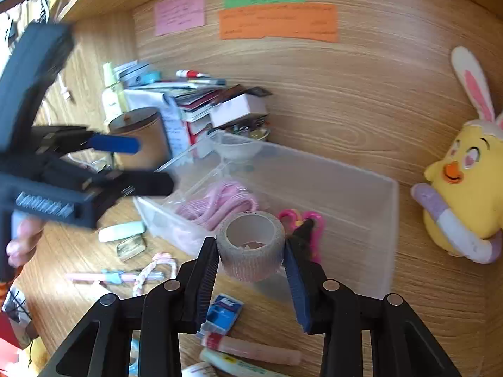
[request] will need to grip the tape roll at (250, 239), how wide is it
Report lengths in cm. Answer in a sentence.
[reply] It's about 3.5 cm across.
[request] Could you figure out which of the tape roll at (250, 239) and the box at (355, 201) is farther away? Answer in a sentence.
[reply] The box is deeper.
